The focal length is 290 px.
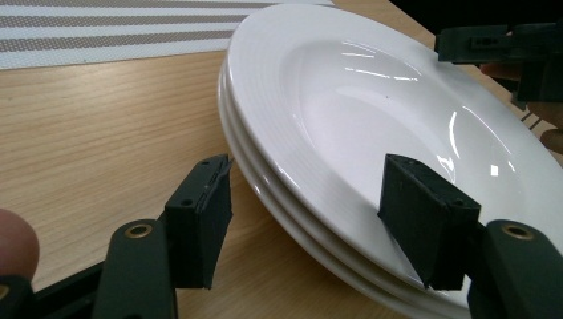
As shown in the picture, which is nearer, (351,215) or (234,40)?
(351,215)

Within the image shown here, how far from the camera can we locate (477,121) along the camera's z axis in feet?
0.66

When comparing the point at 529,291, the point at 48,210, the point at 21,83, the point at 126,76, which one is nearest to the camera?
the point at 529,291

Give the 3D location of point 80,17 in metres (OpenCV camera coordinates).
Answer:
(-0.132, -0.093, 0.188)

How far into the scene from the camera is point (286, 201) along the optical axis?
105 mm

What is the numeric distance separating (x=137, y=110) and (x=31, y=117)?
1.81 inches

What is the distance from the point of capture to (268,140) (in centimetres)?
9.6

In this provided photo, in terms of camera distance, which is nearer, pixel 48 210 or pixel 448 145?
pixel 48 210

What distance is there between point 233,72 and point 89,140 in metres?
0.08

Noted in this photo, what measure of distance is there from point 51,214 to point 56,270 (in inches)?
0.91

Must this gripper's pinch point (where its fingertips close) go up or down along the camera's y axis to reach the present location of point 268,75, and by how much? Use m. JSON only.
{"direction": "up", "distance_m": 0.046}

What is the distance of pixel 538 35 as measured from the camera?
0.18 metres

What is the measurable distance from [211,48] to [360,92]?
0.382 feet

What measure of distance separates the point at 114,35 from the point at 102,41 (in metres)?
0.01

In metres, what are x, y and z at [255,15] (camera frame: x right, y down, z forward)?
(-0.015, -0.082, 0.162)

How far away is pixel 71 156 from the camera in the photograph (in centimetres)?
13.1

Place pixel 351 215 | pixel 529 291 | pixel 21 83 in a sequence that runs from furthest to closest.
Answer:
pixel 21 83 > pixel 351 215 > pixel 529 291

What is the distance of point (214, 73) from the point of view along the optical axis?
203 mm

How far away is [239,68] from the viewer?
117 mm

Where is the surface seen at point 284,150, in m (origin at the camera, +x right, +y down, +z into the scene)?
(0.001, -0.003, 0.096)

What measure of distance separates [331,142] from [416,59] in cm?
11.2

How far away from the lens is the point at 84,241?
4.42 inches

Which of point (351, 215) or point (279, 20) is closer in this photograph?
point (351, 215)

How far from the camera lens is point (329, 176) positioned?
0.323 feet

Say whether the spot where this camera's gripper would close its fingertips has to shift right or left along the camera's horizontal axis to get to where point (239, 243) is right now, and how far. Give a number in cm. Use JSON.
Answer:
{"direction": "left", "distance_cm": 2.9}

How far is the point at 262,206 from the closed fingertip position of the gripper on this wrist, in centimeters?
4.5

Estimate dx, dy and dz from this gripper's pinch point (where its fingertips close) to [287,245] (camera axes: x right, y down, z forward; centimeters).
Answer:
(-0.7, 3.5, 2.9)
